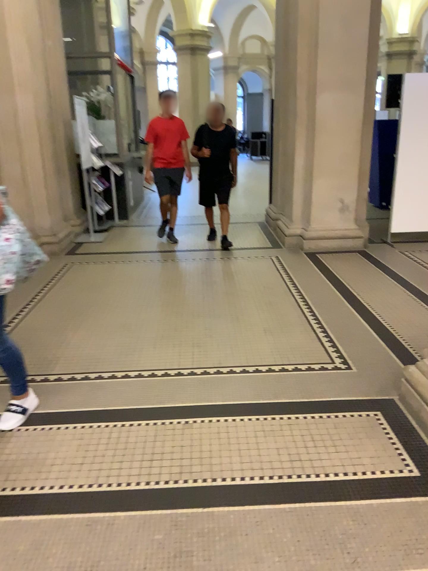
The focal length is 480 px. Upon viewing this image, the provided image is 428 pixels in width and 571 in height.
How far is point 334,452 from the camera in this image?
7.07 feet

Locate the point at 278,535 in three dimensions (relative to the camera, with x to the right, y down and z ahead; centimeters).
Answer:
(24, 93, 174)

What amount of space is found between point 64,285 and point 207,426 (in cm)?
270

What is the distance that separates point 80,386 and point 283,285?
223 centimetres

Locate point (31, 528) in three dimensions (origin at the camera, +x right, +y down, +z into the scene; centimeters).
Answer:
(-69, 94, 180)

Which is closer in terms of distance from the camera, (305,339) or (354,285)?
(305,339)

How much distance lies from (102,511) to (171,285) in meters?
2.75

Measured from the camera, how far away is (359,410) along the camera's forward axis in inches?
97.6

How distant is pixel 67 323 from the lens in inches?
145

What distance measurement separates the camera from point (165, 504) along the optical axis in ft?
6.15

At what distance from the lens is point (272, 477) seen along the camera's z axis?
2020 mm

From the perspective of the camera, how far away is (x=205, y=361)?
3.05 meters

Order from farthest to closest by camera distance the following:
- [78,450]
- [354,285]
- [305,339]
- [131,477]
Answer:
[354,285] → [305,339] → [78,450] → [131,477]

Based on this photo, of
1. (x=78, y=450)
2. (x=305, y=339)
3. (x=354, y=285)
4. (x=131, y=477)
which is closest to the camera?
(x=131, y=477)

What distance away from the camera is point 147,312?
3.86 m

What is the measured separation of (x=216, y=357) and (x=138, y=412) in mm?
751

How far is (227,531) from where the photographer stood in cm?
176

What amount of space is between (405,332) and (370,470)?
60.5 inches

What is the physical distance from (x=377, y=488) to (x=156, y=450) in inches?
38.2

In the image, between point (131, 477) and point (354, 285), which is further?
point (354, 285)

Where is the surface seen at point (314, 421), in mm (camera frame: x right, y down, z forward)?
(510, 716, 2396)

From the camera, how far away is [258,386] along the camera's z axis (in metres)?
2.73
